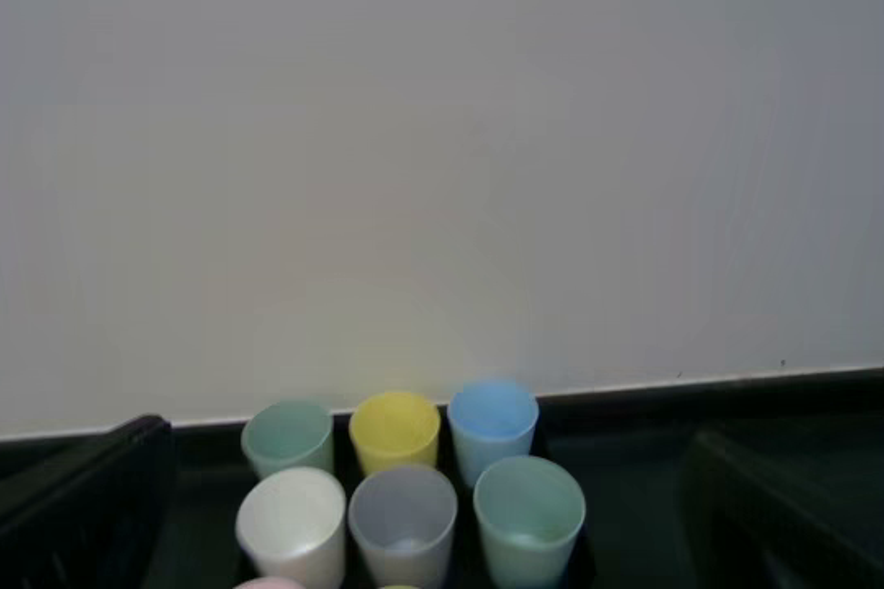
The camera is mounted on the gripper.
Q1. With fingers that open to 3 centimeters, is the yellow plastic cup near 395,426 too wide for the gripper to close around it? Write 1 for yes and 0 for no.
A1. 1

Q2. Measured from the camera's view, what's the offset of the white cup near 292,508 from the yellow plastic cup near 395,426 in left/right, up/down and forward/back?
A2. left 7.8 centimeters, down 4.3 centimeters, back 8.0 centimeters

